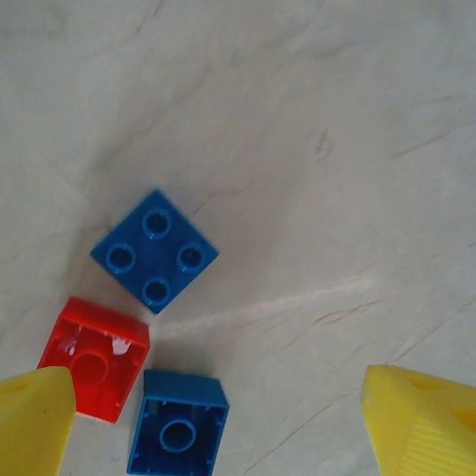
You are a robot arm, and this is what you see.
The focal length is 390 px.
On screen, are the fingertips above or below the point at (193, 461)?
above

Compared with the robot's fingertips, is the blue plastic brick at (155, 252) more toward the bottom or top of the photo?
top

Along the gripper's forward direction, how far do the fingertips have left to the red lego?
roughly 33 mm

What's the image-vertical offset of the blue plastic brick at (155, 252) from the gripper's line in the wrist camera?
12 mm up

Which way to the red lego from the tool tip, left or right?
left

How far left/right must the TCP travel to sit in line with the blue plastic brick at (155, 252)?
20 mm left

